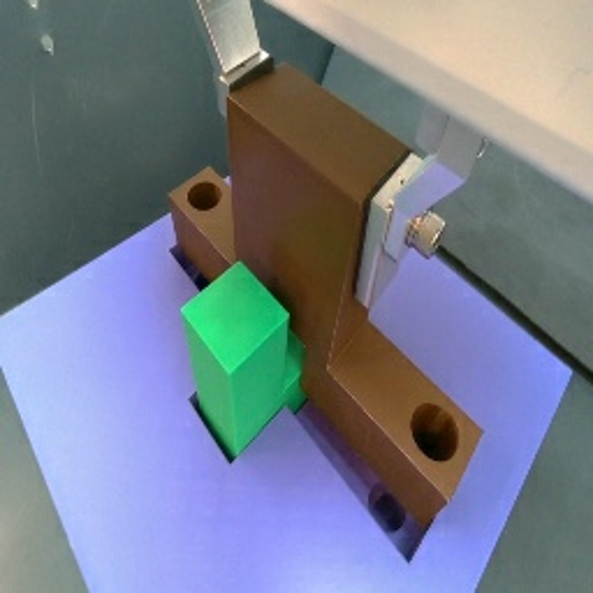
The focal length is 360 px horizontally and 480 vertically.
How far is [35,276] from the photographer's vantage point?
10.49 inches

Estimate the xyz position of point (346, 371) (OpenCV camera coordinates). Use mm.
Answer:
(25, 25, 159)

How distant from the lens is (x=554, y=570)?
0.664ft

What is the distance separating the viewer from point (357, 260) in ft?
0.403

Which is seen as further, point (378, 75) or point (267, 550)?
point (378, 75)

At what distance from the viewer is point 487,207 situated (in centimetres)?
30.2

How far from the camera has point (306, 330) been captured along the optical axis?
15.7cm

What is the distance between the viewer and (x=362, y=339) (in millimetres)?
168

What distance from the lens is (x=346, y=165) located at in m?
0.111

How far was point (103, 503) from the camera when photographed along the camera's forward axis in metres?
0.151

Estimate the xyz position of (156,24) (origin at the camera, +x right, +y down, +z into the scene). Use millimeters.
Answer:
(-101, -155, 272)

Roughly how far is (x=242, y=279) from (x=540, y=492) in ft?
0.706

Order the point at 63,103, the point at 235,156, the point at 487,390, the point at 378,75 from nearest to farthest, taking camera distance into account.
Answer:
1. the point at 235,156
2. the point at 487,390
3. the point at 63,103
4. the point at 378,75

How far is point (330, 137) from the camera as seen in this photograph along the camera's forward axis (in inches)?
4.65

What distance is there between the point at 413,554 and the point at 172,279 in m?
0.166

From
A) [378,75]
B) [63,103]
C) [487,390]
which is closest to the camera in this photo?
[487,390]

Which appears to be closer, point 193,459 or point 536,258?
point 193,459

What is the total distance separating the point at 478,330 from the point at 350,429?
101 millimetres

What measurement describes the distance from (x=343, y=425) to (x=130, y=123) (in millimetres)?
238

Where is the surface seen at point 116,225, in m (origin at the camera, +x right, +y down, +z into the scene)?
(-0.143, -0.044, 0.297)

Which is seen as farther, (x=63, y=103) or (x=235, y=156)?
(x=63, y=103)

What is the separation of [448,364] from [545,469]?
10.1cm

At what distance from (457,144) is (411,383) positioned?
9.0cm
